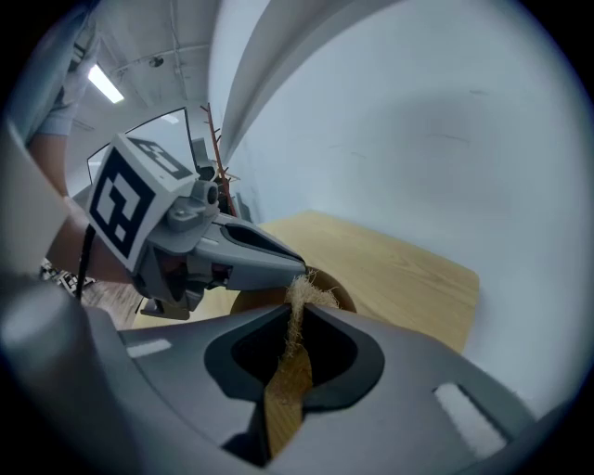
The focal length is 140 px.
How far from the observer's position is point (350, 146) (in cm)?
32.9

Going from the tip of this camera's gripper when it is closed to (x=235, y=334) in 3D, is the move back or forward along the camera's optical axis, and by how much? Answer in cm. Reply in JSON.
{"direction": "back", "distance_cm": 4.7}

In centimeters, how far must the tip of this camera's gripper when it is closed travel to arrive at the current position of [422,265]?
26.8

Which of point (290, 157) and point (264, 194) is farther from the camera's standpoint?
point (264, 194)

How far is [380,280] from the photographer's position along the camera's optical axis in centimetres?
21.1

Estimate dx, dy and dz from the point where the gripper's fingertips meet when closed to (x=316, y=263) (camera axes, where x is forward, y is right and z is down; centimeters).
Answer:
(17.4, 4.3, 0.7)

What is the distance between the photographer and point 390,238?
31.2 cm

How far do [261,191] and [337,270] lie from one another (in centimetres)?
102.5

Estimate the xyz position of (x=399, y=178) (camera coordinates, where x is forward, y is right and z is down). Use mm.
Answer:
(258, 223, -121)

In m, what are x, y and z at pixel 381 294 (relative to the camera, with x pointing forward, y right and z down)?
(0.188, 0.129, 0.094)

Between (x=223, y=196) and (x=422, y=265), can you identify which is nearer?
(x=422, y=265)

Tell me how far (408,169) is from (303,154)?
14.99 inches

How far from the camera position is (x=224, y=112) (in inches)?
30.03

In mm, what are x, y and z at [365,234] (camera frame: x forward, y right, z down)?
(348, 176, 2)

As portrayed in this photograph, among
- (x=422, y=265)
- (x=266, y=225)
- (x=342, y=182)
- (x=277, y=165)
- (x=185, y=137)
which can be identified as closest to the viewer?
(x=422, y=265)

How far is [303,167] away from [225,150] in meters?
1.89

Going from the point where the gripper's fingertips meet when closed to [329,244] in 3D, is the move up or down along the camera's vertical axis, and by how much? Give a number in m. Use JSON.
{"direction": "up", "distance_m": 0.027}

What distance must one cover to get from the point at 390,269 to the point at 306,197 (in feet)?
1.48

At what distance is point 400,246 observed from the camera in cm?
27.8

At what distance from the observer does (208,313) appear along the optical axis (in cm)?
20.8

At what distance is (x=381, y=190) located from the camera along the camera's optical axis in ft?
1.00

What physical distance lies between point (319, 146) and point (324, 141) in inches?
1.09

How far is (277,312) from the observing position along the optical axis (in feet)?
0.28

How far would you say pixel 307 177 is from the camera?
0.54 meters

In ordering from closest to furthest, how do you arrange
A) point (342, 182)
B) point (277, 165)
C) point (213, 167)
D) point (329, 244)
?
point (329, 244) < point (342, 182) < point (277, 165) < point (213, 167)

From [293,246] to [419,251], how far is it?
295 mm

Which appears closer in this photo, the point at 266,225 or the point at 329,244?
the point at 329,244
